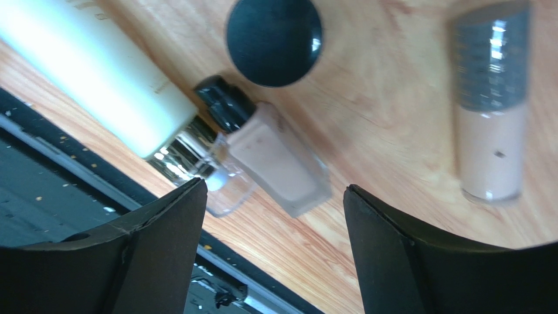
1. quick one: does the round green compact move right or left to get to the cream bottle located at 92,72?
left
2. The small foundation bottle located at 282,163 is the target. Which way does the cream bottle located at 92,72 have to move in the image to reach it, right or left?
right
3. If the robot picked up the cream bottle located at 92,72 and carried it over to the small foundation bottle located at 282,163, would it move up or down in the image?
down
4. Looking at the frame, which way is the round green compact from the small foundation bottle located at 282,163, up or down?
up
